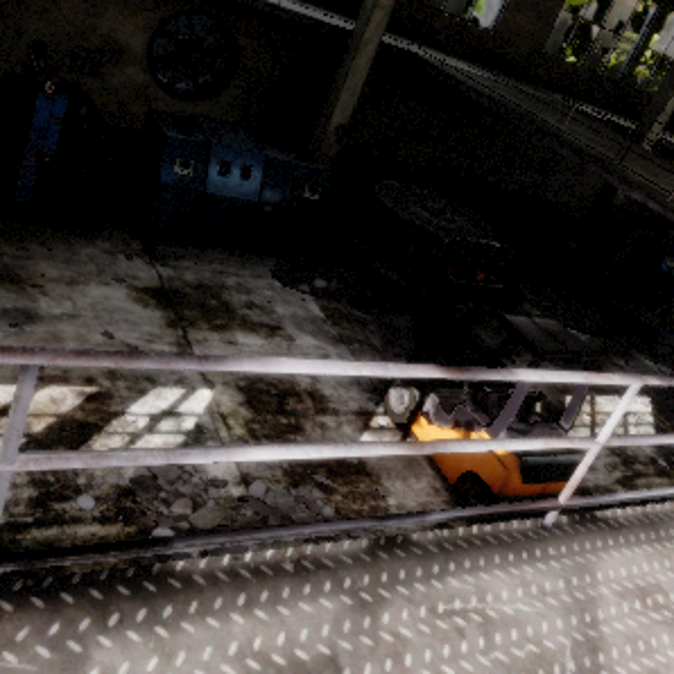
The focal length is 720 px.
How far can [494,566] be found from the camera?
2413mm

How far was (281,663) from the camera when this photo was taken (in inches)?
72.5

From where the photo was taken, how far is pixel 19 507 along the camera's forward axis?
701 centimetres

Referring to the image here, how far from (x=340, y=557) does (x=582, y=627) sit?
2.62 feet

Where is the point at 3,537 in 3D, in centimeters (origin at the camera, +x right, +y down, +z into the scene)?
(-295, 172, 670)

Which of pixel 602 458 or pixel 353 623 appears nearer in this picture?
pixel 353 623

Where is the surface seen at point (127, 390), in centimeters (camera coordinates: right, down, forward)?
(-254, 58, 896)

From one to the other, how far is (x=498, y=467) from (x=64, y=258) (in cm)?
694

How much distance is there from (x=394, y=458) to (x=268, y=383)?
6.57 ft

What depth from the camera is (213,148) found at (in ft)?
40.2

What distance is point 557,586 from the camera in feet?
8.03

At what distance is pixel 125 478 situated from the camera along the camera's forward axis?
7.80 m

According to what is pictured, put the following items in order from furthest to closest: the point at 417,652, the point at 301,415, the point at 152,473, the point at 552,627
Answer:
the point at 301,415 → the point at 152,473 → the point at 552,627 → the point at 417,652

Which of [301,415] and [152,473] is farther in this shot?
[301,415]

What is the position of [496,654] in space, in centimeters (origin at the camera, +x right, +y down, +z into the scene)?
(44, 86, 212)

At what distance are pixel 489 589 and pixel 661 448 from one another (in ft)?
39.3

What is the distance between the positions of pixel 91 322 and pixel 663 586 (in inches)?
336

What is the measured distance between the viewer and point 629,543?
2803mm

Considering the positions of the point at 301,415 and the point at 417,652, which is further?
the point at 301,415

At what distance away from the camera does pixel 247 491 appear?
8.30 metres

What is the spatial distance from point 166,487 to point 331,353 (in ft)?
13.8

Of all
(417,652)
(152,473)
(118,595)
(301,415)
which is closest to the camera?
(118,595)

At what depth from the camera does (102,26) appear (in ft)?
49.9
